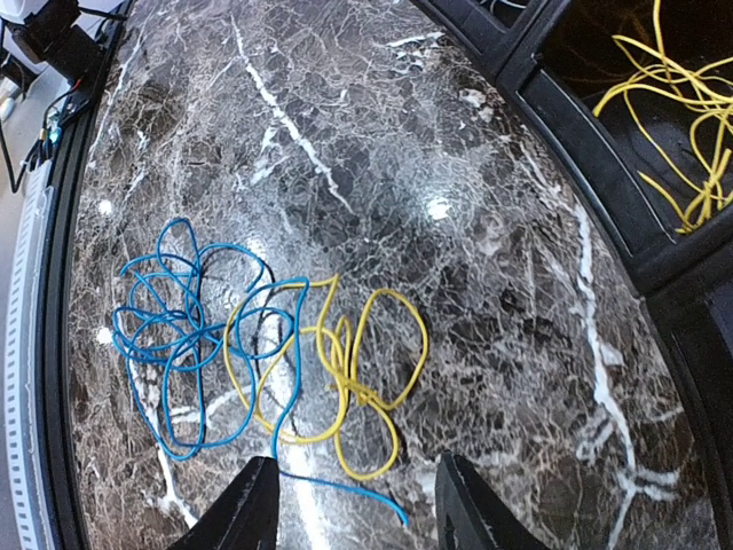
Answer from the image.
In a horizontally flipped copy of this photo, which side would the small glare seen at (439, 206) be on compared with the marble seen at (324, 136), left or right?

left

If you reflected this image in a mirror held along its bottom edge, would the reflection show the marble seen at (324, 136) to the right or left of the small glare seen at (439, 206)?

left

